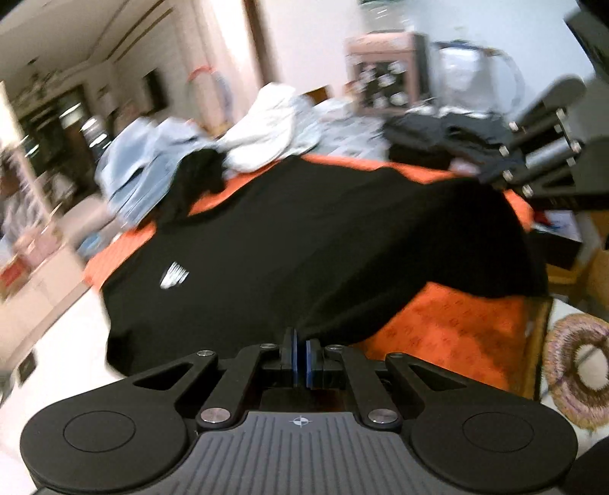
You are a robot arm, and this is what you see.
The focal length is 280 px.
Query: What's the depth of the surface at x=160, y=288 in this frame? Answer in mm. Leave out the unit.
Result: 413
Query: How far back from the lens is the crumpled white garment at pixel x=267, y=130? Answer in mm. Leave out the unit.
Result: 788
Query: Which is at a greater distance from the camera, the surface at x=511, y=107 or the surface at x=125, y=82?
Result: surface at x=125, y=82
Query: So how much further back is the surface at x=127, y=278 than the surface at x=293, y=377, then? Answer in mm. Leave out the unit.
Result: 351
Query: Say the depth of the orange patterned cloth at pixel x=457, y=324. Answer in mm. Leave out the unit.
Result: 277
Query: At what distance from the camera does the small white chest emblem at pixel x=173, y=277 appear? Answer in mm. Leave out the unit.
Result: 431
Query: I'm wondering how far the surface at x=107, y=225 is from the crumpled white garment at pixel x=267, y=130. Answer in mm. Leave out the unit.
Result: 2300
